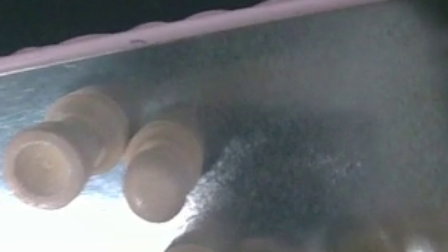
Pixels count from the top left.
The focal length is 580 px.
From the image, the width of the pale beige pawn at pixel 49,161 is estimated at 0.01 metres.
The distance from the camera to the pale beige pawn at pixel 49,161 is 0.09 metres.
